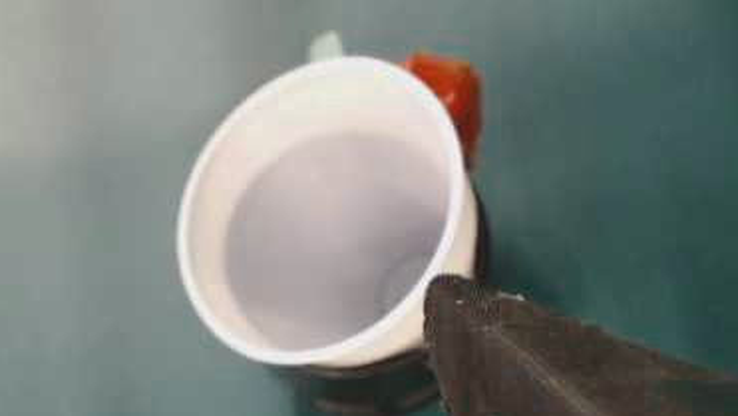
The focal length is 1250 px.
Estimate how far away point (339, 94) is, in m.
0.331
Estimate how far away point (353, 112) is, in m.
0.335
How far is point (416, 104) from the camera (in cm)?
31.5
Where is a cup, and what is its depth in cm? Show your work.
Pixel: (327, 204)
Edge pixels: (281, 77), (367, 369)
Span in the image = √((367 - 281)² + (369 - 77)²) = 304 px
True span ≈ 8.1 cm
Depth = focal length · true span / span in the image = 1250 · 8.1 / 304 = 33.3 cm
